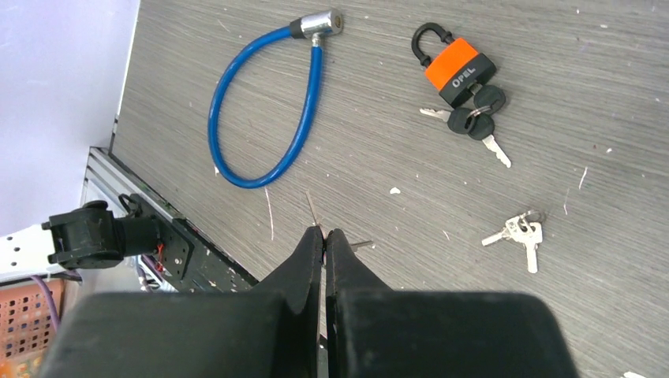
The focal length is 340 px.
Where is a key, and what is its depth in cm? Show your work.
Pixel: (488, 98)
Edge pixels: (480, 89), (499, 109)
Size in pixels = sqrt((499 - 480)^2 + (109 - 89)^2) = 28 px
Actual size: about 2.3 cm
Distance = focal length * actual size / size in pixels = 340 * 2.3 / 28 = 27.9 cm
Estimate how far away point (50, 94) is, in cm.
64.2
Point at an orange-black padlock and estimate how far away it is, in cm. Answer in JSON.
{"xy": [461, 68], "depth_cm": 28.2}
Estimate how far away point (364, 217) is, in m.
0.363
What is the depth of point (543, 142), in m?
0.270
